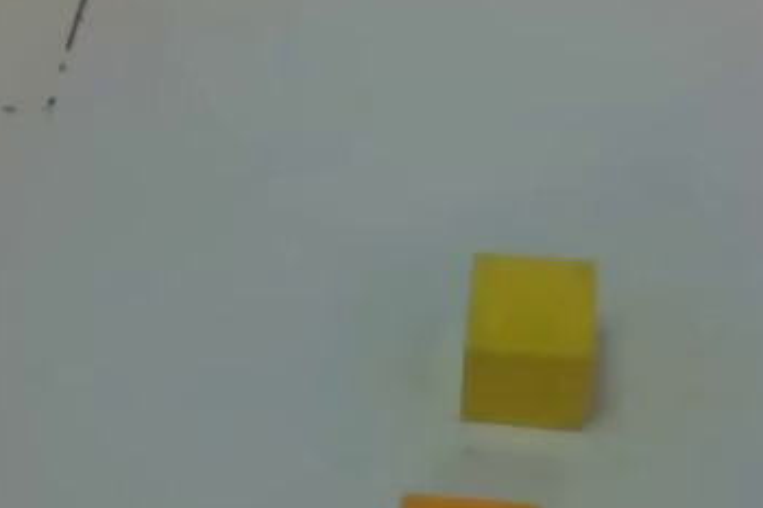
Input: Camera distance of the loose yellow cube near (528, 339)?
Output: Around 414 mm.
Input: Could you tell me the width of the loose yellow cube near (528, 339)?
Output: Approximately 40 mm.
